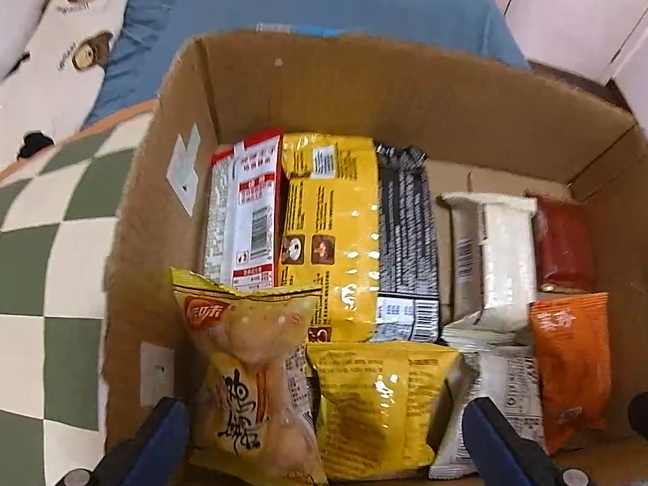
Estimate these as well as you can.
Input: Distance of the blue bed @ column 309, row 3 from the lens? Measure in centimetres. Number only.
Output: 87.0
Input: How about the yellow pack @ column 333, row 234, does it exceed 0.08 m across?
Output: no
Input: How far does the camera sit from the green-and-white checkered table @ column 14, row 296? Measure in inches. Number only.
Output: 8.4
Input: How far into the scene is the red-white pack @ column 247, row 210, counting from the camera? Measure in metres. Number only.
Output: 0.226
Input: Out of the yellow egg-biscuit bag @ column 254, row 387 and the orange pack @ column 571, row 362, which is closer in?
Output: yellow egg-biscuit bag
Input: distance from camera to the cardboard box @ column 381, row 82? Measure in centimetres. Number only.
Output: 20.7
